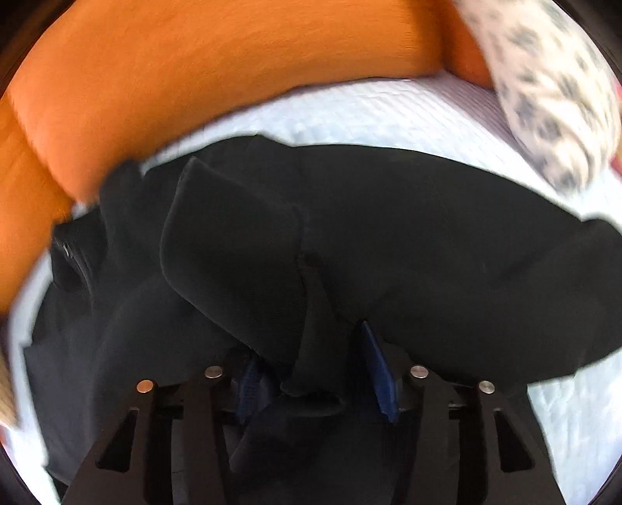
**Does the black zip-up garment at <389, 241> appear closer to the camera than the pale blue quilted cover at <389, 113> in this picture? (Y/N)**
Y

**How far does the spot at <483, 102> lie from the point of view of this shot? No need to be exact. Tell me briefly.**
About 8 in from the camera.

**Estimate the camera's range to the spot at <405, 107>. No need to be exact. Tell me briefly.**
Maybe 8 in.

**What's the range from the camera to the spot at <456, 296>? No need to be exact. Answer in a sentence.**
I'd say 5 in.

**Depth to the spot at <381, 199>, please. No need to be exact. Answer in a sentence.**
The spot at <381, 199> sits about 6 in away.

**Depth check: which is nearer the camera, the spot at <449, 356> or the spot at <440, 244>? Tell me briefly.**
the spot at <449, 356>

